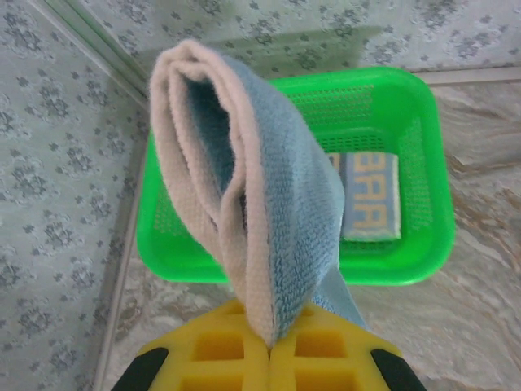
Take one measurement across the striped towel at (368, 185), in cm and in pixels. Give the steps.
Physical size ≈ 12.3 cm
Endpoints: (367, 151), (372, 241)
Apparent size = sqrt((372 - 367)^2 + (241 - 151)^2) = 90 px
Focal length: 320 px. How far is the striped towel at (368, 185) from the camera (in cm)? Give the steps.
Depth = focal length * physical size / apparent size = 320 * 12.3 / 90 = 43.7 cm
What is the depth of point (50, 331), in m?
0.441
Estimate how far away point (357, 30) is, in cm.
44.1
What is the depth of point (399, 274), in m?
0.329
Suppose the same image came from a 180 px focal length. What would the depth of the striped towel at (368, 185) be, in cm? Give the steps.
Depth = focal length * physical size / apparent size = 180 * 12.3 / 90 = 24.6 cm
